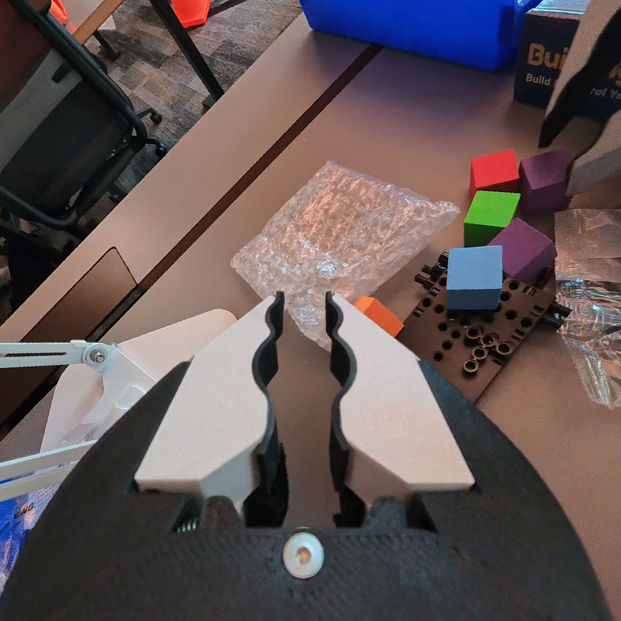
(1) Could you work out the distance between the point at (x=327, y=317) and the bubble-wrap bag seen at (x=337, y=237) (centimetres)? Number only.
Solution: 12.2
(2) Distance from camera to the bubble-wrap bag seen at (x=337, y=237): does it exceed 10 cm?
Solution: yes
(3) What's the z-distance of the point at (x=327, y=317) from the camera (centimetres)? Number only.
Solution: 12.9
(4) depth of the point at (x=108, y=36)
(Unit: centimetres) Number only.
Solution: 345.1
